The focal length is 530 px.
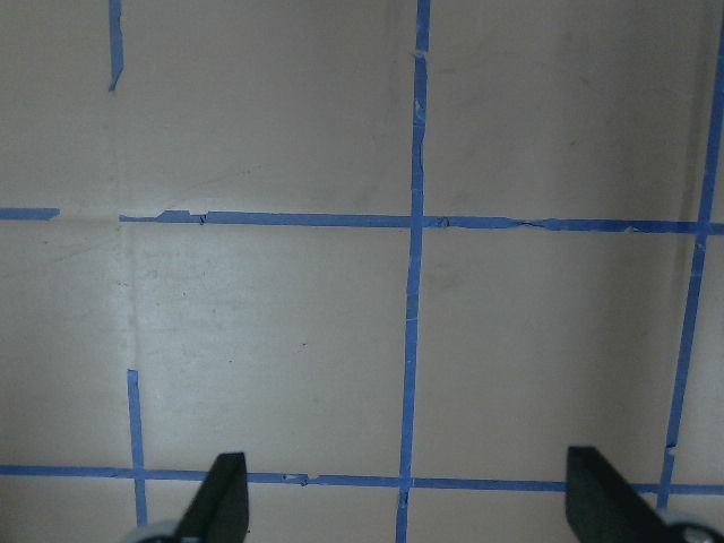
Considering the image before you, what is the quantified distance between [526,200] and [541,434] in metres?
0.209

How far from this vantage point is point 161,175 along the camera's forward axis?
43.2cm

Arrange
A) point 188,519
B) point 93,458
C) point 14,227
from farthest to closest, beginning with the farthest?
1. point 93,458
2. point 14,227
3. point 188,519

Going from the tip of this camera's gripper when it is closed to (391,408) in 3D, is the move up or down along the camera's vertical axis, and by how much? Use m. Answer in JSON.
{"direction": "down", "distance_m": 0.063}

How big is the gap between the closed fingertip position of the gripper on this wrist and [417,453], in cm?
33.2

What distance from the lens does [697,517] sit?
0.479 metres

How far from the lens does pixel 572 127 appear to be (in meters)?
0.419

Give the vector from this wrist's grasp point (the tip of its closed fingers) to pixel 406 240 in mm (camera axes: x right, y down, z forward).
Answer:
(24, -85, 278)

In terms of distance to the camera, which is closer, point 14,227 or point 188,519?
point 188,519

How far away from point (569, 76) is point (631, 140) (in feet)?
0.238

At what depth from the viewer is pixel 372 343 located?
455 mm

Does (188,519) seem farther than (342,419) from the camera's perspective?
No

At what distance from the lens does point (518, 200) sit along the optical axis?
1.413ft

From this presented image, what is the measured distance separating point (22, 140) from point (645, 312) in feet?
1.768

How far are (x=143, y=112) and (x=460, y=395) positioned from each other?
35.7 cm

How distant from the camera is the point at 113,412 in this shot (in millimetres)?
470

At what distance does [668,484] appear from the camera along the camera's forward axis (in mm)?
475

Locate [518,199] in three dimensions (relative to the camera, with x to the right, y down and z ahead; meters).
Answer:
(0.127, -0.060, 0.430)

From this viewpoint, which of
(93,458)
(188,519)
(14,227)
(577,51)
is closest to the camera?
(188,519)

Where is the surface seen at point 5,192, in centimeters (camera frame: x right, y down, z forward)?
(-29.9, -6.7, 43.6)

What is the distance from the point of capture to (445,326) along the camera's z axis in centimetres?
45.1

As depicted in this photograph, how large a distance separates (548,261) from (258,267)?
0.243 metres

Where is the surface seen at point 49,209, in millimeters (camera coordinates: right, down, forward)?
(-263, -53, 438)

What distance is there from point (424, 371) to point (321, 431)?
0.352 ft

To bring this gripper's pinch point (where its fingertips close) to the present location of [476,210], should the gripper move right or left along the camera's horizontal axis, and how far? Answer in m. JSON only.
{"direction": "right", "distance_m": 0.081}

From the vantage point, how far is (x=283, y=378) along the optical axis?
462 millimetres

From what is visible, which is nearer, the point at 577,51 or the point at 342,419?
the point at 577,51
